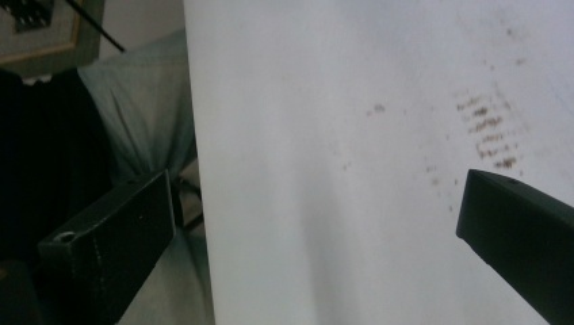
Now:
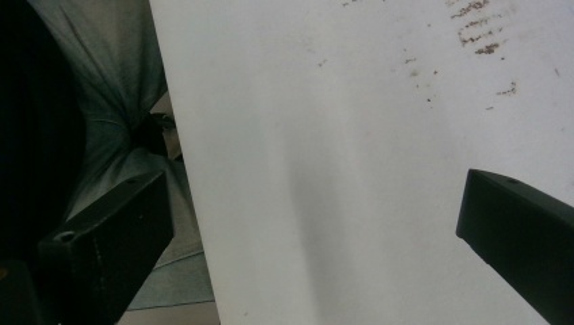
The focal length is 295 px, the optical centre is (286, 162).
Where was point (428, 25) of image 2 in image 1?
[447, 137]
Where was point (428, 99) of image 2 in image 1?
[450, 208]
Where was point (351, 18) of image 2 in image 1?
[374, 126]
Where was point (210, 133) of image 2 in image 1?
[236, 226]
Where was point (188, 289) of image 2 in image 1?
out of view
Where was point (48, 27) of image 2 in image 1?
[97, 108]
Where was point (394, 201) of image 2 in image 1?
[419, 313]
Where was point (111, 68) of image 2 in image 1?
[145, 144]
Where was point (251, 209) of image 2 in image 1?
[270, 309]
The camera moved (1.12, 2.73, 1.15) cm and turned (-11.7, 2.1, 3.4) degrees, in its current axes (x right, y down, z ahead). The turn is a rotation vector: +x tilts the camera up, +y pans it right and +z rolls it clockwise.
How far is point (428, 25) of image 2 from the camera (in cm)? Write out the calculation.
Same point in image 1: (447, 137)
Lens distortion: small
Without the rotation = (447, 137) rotated by (11.7, -2.1, -3.4) degrees = (436, 66)
Shift in y = 66 − 25 = 41 px
Pixels from centre = 66 − 162 = -96 px
Depth = (focal length × move down − pixels from centre × move ahead) / shift = (295 × 2.73 − (-96) × 1.15) / 41 = (805.35 − (-110.4)) / 41 = 915.75 / 41 = 22.3 cm
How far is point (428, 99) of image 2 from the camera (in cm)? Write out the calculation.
Same point in image 1: (450, 208)
Lens distortion: small
Without the rotation = (450, 208) rotated by (11.7, -2.1, -3.4) degrees = (436, 138)
Shift in y = 138 − 99 = 39 px
Pixels from centre = 138 − 162 = -24 px
Depth = (focal length × move down − pixels from centre × move ahead) / shift = (295 × 2.73 − (-24) × 1.15) / 39 = (805.35 − (-27.6)) / 39 = 832.95 / 39 = 21.4 cm
